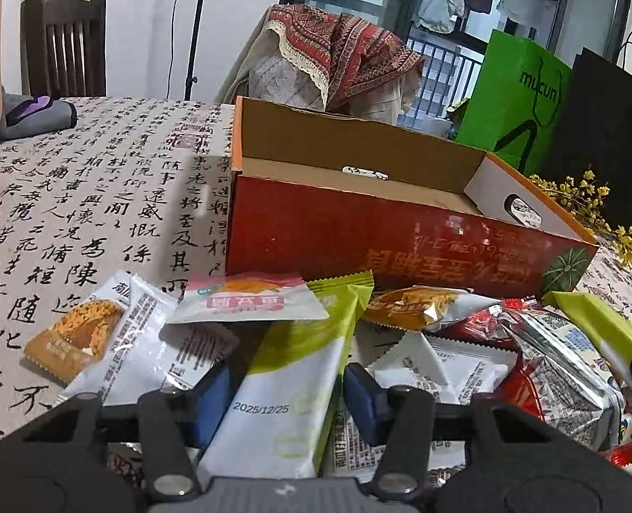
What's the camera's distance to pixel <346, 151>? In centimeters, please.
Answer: Approximately 43.9 cm.
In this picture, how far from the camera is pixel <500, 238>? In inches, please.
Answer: It's 10.1 in away.
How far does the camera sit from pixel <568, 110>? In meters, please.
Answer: It's roughly 0.586 m from the lens.
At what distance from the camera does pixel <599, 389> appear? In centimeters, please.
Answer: It's 14.4 cm away.
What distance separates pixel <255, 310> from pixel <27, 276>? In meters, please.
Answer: approx 0.157 m
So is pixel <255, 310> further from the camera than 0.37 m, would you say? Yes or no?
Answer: No.
